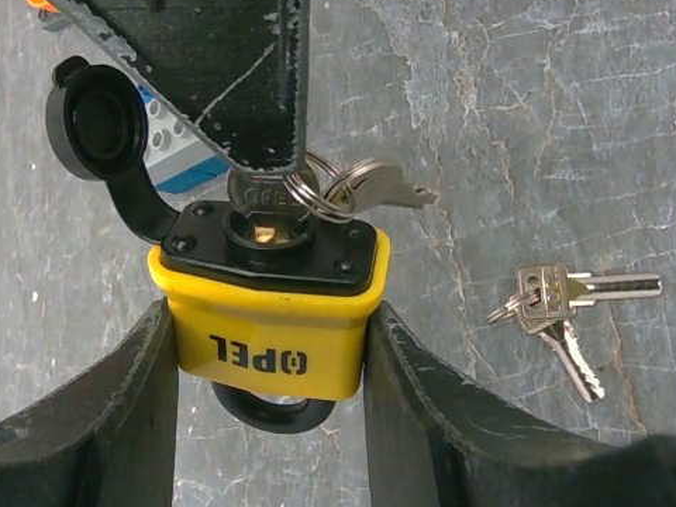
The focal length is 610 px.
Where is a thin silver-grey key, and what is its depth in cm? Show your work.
Pixel: (561, 337)
Edges: (551, 324), (600, 397)
Apparent size = √((600 - 551)² + (397 - 324)²) = 88 px
Real size ≈ 2.6 cm
Depth = focal length × real size / apparent size = 610 × 2.6 / 88 = 18.0 cm
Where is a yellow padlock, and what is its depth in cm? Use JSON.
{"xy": [266, 342], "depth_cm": 12.8}
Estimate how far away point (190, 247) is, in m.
0.125
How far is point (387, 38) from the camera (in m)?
0.247
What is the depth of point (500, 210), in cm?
21.0
